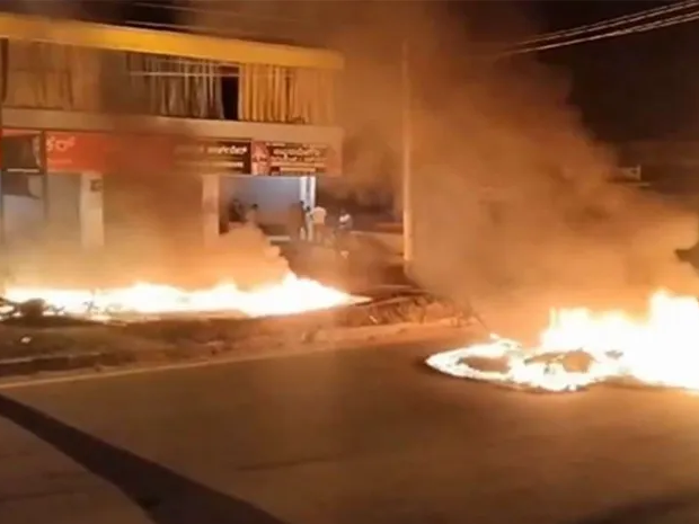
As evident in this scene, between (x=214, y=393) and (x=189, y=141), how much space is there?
1251 cm

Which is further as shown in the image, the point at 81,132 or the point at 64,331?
the point at 81,132

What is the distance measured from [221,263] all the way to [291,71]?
20.9 feet

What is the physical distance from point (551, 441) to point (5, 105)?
14481mm

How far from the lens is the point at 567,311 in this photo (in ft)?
41.2

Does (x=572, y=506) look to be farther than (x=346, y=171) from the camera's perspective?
No

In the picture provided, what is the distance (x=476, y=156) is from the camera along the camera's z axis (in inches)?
666

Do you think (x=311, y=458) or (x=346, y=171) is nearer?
(x=311, y=458)

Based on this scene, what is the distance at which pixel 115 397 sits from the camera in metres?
9.43

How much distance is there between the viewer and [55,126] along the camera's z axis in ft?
66.2

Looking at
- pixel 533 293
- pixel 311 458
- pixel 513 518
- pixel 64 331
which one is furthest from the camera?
pixel 533 293

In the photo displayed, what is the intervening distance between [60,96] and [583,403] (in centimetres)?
1361

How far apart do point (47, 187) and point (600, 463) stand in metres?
15.8

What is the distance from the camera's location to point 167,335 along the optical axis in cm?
1260

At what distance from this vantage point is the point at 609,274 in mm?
15111

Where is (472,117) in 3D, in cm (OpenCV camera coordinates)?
(174, -204, 1677)

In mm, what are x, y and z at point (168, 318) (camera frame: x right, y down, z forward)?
(-2140, 667, 14077)

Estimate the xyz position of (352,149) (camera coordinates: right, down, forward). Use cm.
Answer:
(5, -207, 2180)

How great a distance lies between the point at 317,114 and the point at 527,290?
7952 millimetres

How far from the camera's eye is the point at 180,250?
62.7 ft

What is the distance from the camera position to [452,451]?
7.38 metres

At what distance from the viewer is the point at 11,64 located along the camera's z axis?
1987 cm

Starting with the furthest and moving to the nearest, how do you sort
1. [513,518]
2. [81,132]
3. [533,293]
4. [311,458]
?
[81,132]
[533,293]
[311,458]
[513,518]
